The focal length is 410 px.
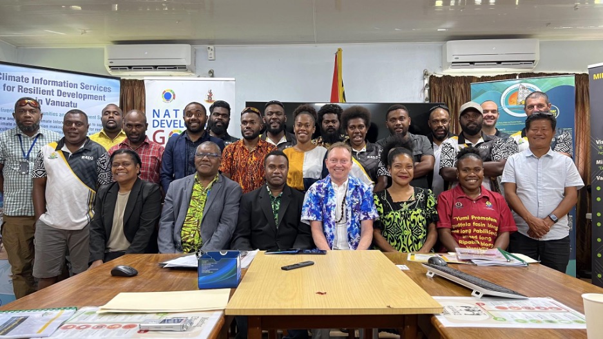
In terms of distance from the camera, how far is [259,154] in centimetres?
368

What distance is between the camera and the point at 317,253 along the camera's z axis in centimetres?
227

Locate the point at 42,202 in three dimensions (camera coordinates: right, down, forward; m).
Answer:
(-2.26, 0.29, 3.57)

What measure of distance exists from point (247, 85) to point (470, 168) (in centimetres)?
438

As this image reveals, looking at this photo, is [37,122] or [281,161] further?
[37,122]

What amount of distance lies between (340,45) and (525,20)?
103 inches

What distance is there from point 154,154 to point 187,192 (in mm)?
966

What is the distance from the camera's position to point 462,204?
3053 mm

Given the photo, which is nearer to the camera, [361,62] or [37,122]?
[37,122]

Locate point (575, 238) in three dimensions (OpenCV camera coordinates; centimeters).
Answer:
(365, 91, 545)

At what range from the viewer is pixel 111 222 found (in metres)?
3.10

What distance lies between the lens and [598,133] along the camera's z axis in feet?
13.8

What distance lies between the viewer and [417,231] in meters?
2.94

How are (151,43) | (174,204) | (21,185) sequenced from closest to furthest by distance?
(174,204) < (21,185) < (151,43)

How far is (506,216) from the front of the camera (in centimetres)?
299

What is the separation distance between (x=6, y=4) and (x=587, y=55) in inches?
319

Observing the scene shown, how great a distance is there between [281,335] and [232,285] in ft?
5.13

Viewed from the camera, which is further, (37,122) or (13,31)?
(13,31)

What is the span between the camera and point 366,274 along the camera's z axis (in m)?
1.77

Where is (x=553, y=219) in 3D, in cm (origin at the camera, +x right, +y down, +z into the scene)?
(194, 39, 316)

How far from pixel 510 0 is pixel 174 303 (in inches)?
201

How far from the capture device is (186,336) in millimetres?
1156

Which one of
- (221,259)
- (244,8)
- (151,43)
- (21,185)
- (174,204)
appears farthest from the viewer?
(151,43)
